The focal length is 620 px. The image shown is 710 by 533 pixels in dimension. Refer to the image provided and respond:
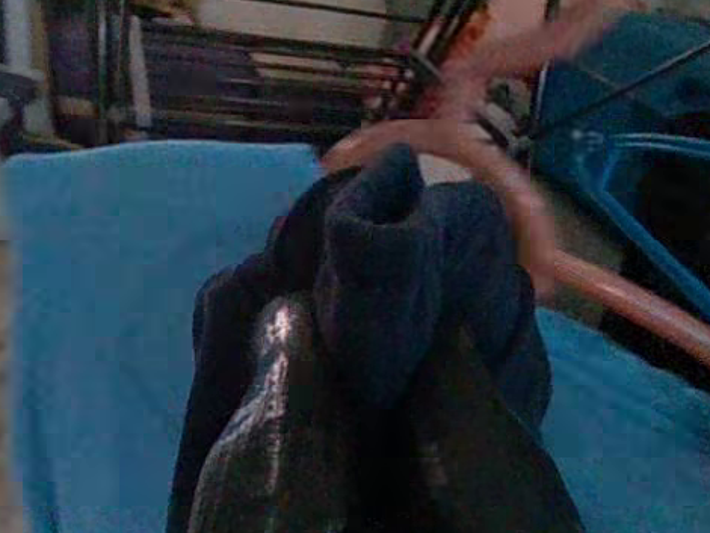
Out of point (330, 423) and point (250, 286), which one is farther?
point (250, 286)

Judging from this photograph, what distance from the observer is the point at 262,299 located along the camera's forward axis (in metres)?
0.099

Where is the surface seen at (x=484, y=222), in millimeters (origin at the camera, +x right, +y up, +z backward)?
(18, 6, -88)

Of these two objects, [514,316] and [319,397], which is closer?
[319,397]

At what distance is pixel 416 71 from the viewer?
0.998 metres

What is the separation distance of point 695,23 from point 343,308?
1002mm

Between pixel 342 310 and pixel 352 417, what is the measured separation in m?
0.012

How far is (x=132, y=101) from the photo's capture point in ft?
2.157

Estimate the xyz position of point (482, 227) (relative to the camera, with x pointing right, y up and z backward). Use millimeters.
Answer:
(18, 5, -88)

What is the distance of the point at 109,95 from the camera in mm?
651

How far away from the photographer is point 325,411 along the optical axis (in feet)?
0.207

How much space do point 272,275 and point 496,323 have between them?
3.5 centimetres

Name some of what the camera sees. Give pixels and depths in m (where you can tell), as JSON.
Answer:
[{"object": "pink hanger", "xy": [541, 245]}, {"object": "bunched dark navy garment", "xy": [379, 272], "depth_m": 0.064}]

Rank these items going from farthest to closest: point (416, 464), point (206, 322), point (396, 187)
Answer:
point (206, 322) → point (396, 187) → point (416, 464)

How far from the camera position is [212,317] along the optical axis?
10.4 centimetres

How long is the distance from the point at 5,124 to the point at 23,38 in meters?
0.189

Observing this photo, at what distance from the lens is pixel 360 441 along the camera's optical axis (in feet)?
0.215

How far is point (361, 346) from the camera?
0.216ft
